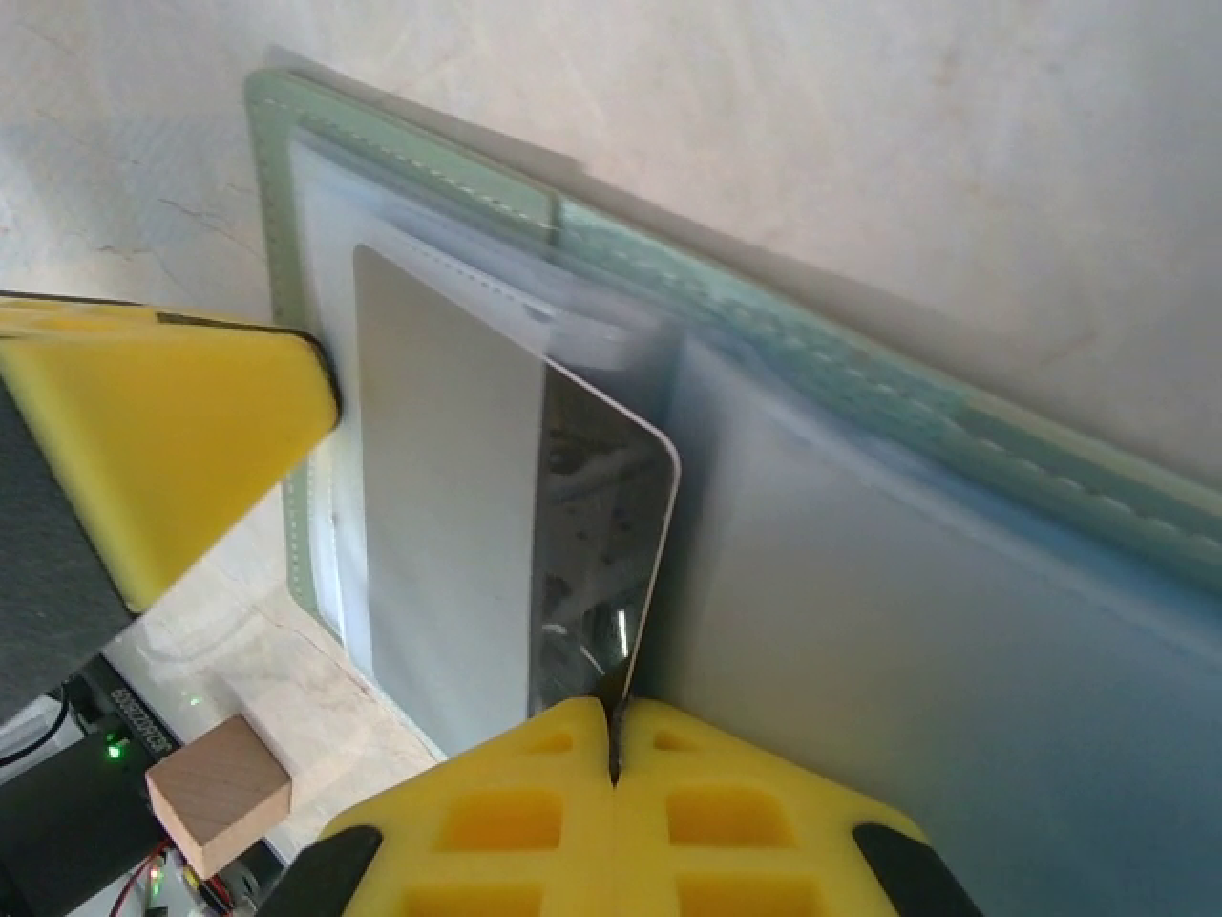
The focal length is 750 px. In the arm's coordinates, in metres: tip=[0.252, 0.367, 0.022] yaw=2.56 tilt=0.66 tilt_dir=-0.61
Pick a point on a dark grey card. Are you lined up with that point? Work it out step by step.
Dark grey card: pixel (602, 554)
Going straight down, the gripper lands at: (648, 709)
Offset right in the picture ~ -0.006 m
Offset up in the picture ~ 0.022 m
Picture right, in the arm's axes = (cos(yaw), sin(yaw)) = (cos(2.56), sin(2.56)) = (-0.836, 0.549)
Picture up, in the arm's axes = (-sin(yaw), cos(yaw)) = (-0.549, -0.836)
Move = offset right * picture right + offset up * picture up = -0.006 * (-0.836, 0.549) + 0.022 * (-0.549, -0.836) = (-0.007, -0.022) m
Target = tip + move = (0.252, 0.367) + (-0.007, -0.022) = (0.245, 0.345) m
Length of the move = sqrt((-0.007)**2 + (-0.022)**2) = 0.023 m
Lined up (within 0.02 m)? 0.023 >= 0.02, so no
